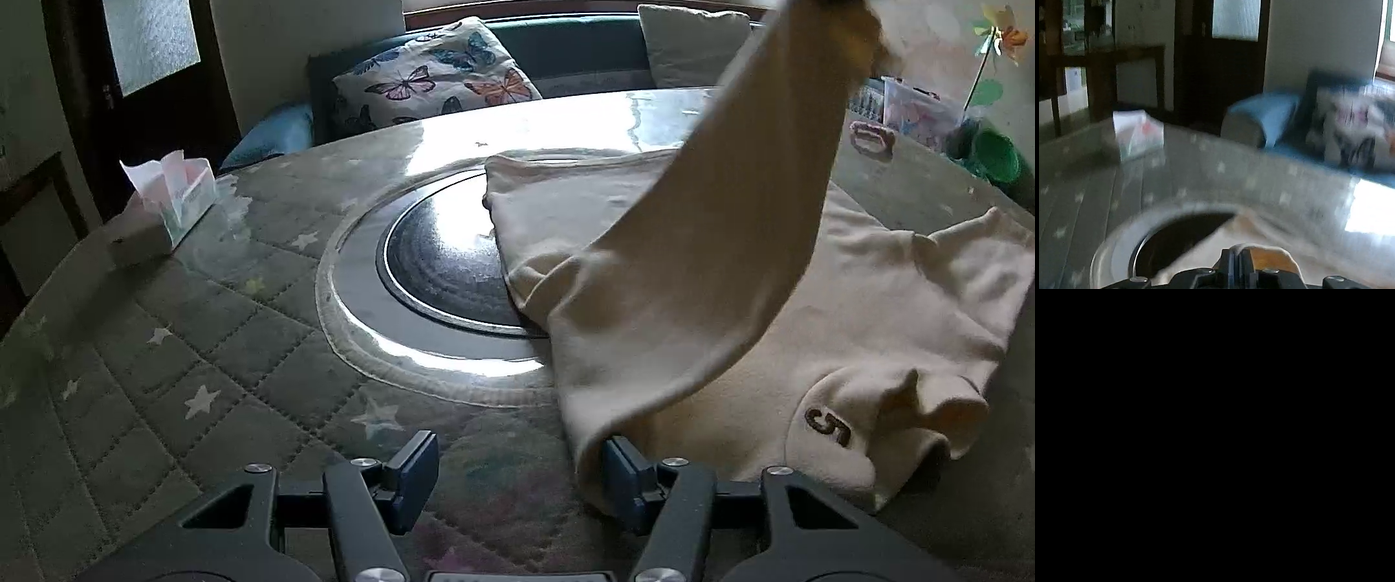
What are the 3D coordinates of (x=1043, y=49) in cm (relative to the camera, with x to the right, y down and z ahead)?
(-253.2, -146.6, 370.2)

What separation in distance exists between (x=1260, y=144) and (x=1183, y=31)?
5.003ft

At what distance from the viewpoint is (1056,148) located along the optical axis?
0.67 metres

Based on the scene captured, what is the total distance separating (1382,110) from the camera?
1427mm

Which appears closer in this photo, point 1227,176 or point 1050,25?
point 1227,176

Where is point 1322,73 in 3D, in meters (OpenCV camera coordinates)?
(0.671, -0.477, 1.811)

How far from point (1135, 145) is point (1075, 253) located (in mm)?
299

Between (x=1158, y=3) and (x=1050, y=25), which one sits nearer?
(x=1158, y=3)

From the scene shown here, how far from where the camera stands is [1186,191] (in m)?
0.52

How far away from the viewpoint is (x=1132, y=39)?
2656 mm

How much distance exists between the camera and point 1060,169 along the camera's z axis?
57.6 cm

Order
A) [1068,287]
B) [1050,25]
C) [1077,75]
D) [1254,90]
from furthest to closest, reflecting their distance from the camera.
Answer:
1. [1077,75]
2. [1050,25]
3. [1254,90]
4. [1068,287]

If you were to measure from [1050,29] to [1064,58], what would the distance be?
2092 mm

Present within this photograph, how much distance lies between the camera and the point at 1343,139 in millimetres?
1393

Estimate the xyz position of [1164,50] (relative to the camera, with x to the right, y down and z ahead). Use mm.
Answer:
(-469, -838, 2518)

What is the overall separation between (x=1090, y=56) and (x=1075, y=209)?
199.0cm

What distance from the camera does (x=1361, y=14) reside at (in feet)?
5.31

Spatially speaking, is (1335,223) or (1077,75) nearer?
(1335,223)

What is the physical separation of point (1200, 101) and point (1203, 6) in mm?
875

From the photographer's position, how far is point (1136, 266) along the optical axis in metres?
0.35

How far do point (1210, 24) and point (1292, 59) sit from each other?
0.94 metres

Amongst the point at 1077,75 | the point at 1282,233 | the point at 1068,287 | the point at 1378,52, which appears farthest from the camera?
the point at 1077,75

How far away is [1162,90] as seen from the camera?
2.67 m
